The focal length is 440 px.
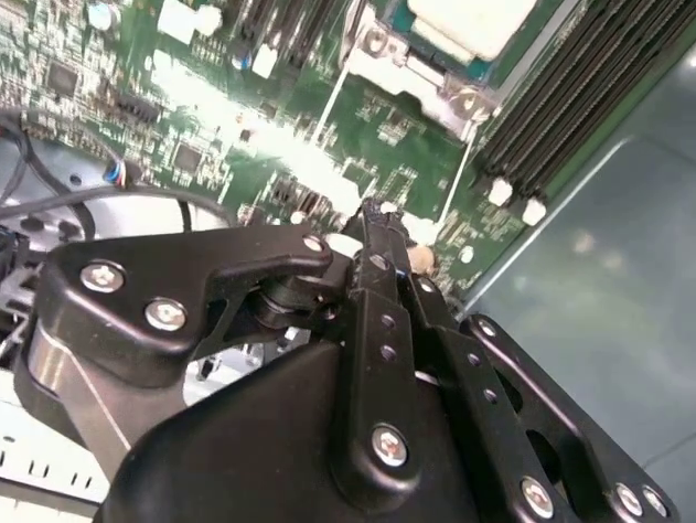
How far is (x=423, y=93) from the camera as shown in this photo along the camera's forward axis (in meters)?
0.178

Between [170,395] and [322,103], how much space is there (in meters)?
0.151

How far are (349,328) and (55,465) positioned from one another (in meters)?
0.189

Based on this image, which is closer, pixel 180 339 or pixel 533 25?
pixel 180 339

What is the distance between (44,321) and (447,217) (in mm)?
185

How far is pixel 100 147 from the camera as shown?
19.9 centimetres

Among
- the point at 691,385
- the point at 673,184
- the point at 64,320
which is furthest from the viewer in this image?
the point at 673,184

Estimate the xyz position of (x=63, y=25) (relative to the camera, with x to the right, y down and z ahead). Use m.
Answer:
(-0.113, -0.094, 0.171)

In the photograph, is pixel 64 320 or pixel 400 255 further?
pixel 400 255

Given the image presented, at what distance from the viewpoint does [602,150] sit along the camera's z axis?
19.9 cm

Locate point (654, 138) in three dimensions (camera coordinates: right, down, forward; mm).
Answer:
(125, -50, 178)

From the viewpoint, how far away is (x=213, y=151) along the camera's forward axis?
0.201 m

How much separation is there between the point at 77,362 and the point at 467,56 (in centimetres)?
16.9

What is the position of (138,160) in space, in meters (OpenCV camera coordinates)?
(-0.098, -0.047, 0.202)

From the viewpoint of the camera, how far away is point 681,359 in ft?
0.439

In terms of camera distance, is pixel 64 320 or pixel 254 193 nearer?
pixel 64 320

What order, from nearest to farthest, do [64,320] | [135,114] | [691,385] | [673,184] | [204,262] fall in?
[64,320]
[204,262]
[691,385]
[673,184]
[135,114]

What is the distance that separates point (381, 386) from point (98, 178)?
0.206 meters

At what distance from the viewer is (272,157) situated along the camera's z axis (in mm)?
203

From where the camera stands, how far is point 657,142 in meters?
0.176

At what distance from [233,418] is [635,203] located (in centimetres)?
17.8

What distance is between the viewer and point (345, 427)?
0.063 meters

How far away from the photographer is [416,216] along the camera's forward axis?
221mm
